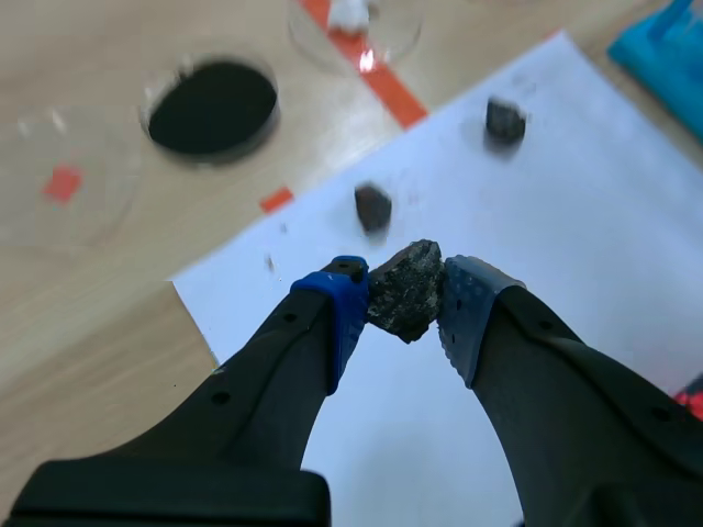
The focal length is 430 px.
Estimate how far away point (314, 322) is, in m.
0.104
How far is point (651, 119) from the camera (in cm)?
26.7
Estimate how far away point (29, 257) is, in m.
0.241
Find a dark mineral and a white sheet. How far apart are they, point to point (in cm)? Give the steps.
Dark mineral: at (406, 284), depth ≈ 13.7 cm
White sheet: at (581, 198), depth ≈ 25.1 cm
Offset across the image ≈ 12.5 cm
Depth offset = 25.1 − 13.7 = 11.4 cm
Total distance = √(offset across the image² + depth offset²) = √(12.5² + 11.4²) = 16.9 cm
